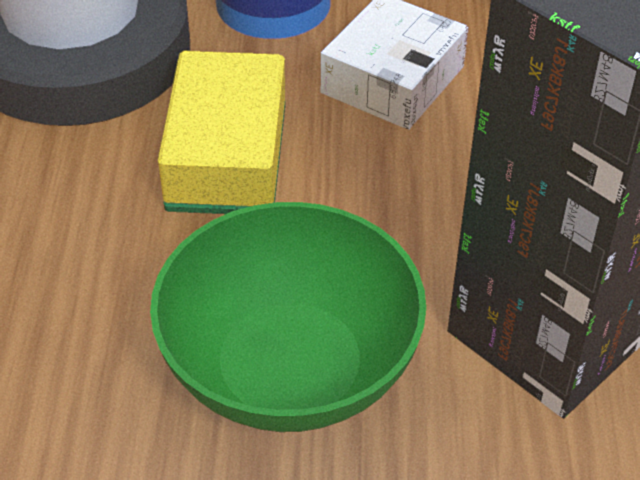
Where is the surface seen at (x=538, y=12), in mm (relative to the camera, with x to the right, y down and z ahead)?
(75, -78, 419)

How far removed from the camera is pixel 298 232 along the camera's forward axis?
1.883ft

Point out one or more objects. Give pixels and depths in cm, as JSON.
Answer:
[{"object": "sponge", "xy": [223, 132], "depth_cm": 61.2}, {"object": "bowl", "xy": [288, 315], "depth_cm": 57.5}]

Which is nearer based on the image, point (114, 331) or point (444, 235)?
point (114, 331)

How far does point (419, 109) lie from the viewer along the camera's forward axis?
0.67 metres

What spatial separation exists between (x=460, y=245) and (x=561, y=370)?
68mm

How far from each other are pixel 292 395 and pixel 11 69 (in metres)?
0.24

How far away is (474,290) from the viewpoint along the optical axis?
538mm

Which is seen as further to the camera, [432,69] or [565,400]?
[432,69]

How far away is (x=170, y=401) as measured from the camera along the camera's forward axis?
0.55 metres

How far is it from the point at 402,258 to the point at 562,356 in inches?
3.25

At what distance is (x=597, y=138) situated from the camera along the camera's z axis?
43.1cm

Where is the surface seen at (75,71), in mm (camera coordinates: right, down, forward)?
(-129, -89, 646)

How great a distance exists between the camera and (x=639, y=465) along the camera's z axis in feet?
1.73

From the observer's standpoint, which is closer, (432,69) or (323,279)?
(323,279)

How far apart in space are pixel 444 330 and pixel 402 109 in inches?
5.56

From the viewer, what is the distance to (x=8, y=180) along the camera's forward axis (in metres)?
0.64

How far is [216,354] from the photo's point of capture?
1.829 feet
